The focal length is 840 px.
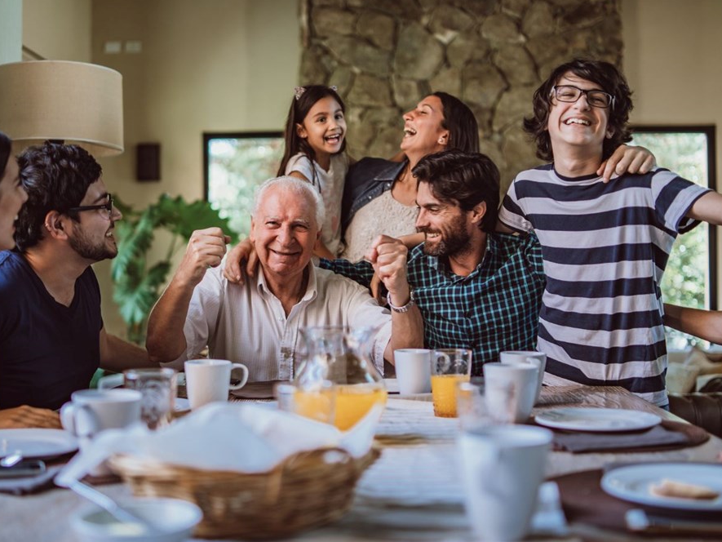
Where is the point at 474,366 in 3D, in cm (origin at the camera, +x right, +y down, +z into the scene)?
(29, 24, 216)

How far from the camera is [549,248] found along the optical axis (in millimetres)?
2112

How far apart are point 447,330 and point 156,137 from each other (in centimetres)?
453

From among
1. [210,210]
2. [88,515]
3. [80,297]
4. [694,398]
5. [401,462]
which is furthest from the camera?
[210,210]

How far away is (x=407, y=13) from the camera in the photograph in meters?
5.98

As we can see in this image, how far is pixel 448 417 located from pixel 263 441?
654 millimetres

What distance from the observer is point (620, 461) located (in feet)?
3.72

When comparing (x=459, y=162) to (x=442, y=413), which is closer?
(x=442, y=413)

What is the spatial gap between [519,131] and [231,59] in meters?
2.18

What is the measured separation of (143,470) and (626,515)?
0.50 m

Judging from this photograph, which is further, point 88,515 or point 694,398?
point 694,398

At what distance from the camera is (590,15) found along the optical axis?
234 inches

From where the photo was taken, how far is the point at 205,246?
6.67ft

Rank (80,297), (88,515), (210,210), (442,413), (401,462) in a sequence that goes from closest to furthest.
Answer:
(88,515) < (401,462) < (442,413) < (80,297) < (210,210)

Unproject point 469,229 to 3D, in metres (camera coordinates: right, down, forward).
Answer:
(0.30, -0.11, 2.29)

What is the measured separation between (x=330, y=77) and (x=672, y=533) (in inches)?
214

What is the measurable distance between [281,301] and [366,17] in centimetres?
409

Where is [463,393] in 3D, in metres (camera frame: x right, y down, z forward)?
(0.13, 0.16, 1.08)

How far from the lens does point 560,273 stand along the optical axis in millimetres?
2074

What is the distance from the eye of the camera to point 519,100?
19.6ft

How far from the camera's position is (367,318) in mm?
2327

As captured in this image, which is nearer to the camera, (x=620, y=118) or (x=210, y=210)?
(x=620, y=118)

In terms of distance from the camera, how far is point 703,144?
616 centimetres
